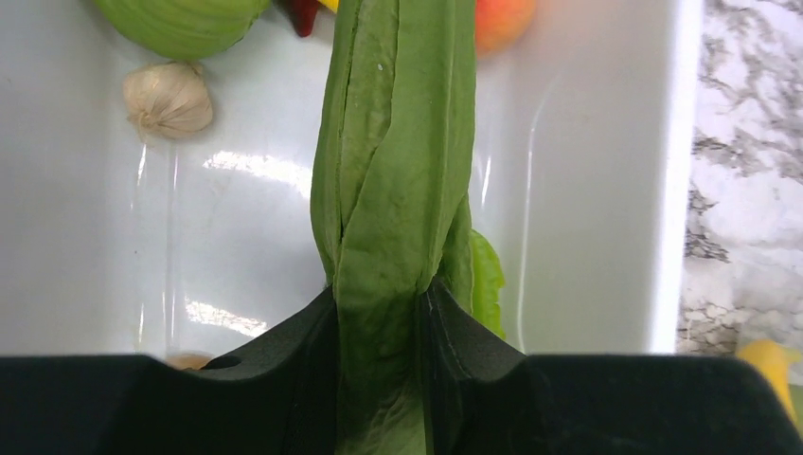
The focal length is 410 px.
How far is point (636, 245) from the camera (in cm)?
19.7
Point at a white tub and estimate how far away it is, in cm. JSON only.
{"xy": [587, 190], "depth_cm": 23.2}
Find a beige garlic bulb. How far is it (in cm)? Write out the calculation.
Position in the image: (169, 100)
Edge pixels: (125, 108), (210, 94)
Span in pixels = sqrt((210 - 125)**2 + (108 - 94)**2) = 86 px
Physical span ~ 4.7 cm
Depth = focal length * physical span / span in pixels = 410 * 4.7 / 86 = 22.4 cm
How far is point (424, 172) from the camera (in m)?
0.113
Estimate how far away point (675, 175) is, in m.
0.187
